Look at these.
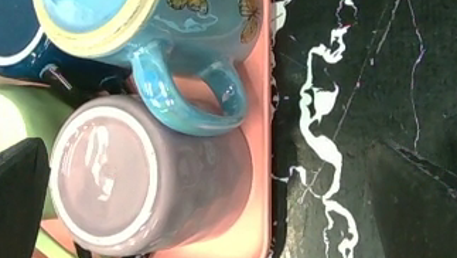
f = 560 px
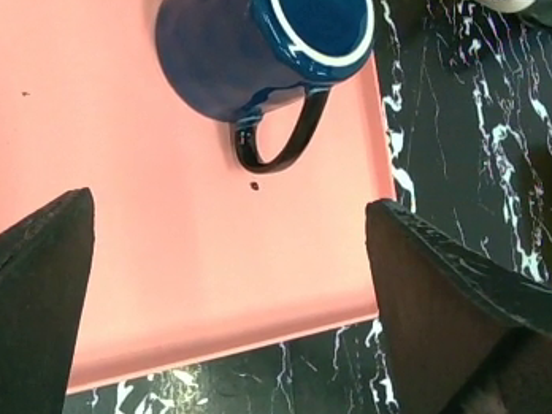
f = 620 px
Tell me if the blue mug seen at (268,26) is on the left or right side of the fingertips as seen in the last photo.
Right.
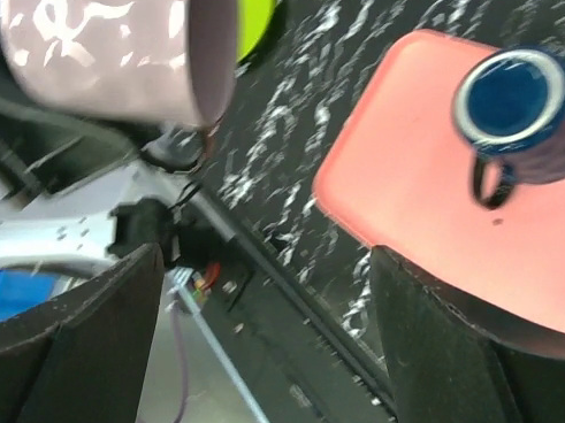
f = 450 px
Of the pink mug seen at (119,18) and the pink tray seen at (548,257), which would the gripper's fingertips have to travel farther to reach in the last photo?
The pink tray.
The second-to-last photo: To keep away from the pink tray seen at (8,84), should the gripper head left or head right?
Right.
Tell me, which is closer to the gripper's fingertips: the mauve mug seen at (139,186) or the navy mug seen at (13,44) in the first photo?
The mauve mug.
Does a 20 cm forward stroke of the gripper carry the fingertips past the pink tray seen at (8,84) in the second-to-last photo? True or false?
True.
